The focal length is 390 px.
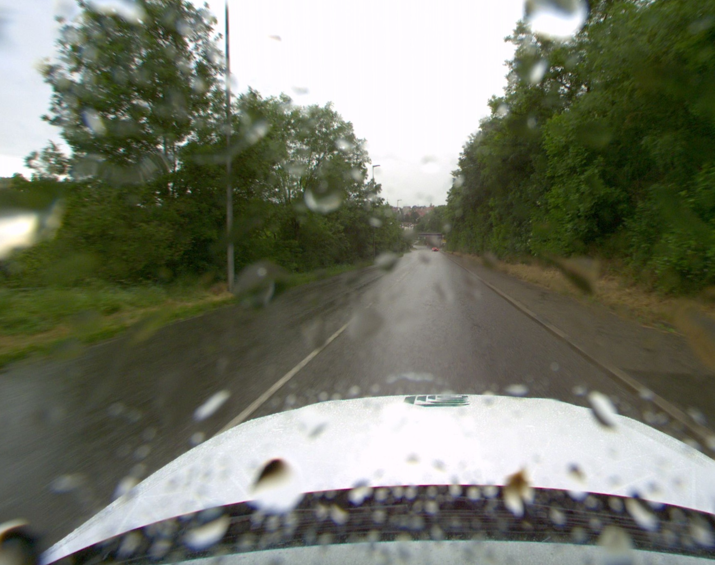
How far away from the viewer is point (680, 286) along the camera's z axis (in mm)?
7136

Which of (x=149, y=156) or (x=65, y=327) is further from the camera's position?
(x=149, y=156)

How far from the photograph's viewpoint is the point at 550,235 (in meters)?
15.3

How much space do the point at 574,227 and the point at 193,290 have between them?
12.6m

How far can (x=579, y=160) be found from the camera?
1150 cm

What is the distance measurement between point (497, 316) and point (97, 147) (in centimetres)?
1248

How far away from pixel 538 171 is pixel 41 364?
16.7 m

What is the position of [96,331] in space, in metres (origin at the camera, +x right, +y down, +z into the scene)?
(-4.49, 0.81, 8.12)

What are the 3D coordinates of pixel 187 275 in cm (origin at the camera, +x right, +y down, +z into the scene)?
(-586, -31, 1549)

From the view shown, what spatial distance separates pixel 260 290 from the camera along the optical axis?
14350mm

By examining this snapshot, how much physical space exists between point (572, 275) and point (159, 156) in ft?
49.6

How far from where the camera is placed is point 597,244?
12.8m

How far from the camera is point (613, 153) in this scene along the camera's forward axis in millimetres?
11041

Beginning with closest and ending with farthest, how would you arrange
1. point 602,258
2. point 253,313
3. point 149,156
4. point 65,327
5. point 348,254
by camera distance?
point 65,327, point 253,313, point 602,258, point 149,156, point 348,254

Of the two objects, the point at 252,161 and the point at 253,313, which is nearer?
the point at 253,313

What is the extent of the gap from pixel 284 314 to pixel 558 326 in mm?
6136

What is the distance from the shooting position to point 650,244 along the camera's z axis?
855cm

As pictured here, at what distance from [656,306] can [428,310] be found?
4.99 metres

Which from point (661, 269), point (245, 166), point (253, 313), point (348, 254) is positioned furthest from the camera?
point (348, 254)

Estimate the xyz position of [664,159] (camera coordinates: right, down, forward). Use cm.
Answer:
(721, -282, 786)

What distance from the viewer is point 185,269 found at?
16.5 meters

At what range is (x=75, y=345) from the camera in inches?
292

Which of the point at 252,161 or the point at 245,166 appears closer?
the point at 252,161
